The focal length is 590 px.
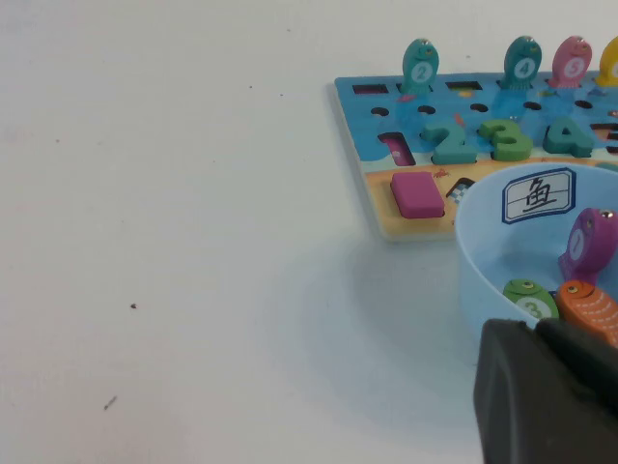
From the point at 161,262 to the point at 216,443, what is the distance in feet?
0.355

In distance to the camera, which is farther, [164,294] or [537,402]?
[164,294]

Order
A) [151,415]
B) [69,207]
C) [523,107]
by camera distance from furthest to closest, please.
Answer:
1. [523,107]
2. [69,207]
3. [151,415]

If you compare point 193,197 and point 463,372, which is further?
point 193,197

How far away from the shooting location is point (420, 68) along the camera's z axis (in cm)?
43.2

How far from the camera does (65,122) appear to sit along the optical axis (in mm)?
408

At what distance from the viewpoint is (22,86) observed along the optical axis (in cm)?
44.5

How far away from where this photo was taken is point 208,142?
0.394 meters

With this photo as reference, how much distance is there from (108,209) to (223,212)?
0.065m

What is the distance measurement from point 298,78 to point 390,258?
0.695ft

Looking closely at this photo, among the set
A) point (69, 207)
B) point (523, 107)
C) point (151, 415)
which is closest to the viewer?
point (151, 415)

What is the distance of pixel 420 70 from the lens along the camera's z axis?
0.433 meters

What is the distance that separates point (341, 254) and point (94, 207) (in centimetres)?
14.5

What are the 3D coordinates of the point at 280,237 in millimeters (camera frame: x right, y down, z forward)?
(-17, 0, 325)

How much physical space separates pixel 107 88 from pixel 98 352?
25.2 cm

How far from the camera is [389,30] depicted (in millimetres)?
544

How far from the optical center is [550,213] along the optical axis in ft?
1.003

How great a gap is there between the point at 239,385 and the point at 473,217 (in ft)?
0.444

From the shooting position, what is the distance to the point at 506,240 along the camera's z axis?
306 mm

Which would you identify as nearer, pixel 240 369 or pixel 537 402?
pixel 537 402

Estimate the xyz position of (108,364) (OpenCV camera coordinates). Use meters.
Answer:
(-0.088, 0.056, 0.258)

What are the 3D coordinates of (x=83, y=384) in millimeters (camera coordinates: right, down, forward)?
(-96, 62, 250)

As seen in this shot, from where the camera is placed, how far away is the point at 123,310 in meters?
0.282
